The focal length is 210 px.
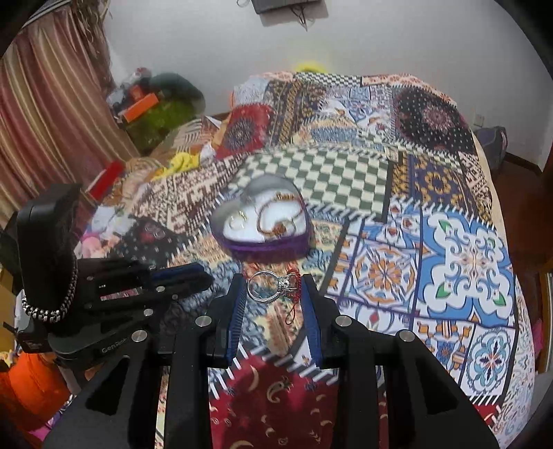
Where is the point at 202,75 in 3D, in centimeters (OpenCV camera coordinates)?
(-52.1, -119.0, 128.5)

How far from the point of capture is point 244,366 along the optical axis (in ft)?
0.44

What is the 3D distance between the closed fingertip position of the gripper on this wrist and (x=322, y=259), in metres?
0.08

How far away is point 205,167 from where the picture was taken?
0.34m

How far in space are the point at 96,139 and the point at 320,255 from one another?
6.521 ft

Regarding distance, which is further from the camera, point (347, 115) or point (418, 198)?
point (347, 115)

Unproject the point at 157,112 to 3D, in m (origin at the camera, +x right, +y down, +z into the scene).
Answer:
(-0.829, -0.858, 1.257)

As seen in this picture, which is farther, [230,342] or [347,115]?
[347,115]

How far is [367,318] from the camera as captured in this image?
0.15 m

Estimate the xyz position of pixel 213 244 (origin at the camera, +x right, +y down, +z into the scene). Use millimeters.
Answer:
(-63, 17, 233)

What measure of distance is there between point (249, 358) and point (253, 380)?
0.062 ft

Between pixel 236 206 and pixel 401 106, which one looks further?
pixel 401 106

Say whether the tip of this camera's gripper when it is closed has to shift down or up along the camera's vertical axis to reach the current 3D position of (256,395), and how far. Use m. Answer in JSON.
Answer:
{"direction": "down", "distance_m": 0.078}

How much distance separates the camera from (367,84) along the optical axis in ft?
1.73

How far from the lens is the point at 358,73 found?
0.97 m

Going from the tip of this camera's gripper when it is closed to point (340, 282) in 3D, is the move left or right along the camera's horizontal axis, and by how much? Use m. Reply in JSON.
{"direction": "right", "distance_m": 0.061}

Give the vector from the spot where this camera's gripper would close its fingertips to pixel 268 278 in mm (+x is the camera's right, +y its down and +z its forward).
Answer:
(-2, 9, 60)

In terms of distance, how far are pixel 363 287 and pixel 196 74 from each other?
1.81m

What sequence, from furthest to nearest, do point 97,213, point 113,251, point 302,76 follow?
point 97,213 > point 302,76 > point 113,251

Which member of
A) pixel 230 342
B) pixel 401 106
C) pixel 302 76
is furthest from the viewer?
pixel 302 76

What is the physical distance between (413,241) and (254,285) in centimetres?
16.2

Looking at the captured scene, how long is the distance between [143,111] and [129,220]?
1.34 m

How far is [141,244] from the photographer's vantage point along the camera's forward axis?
0.872 ft

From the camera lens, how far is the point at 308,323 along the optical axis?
0.09 m

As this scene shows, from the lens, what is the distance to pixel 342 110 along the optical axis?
0.47 meters

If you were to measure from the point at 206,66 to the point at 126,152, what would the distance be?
0.99 metres

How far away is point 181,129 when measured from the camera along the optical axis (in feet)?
3.42
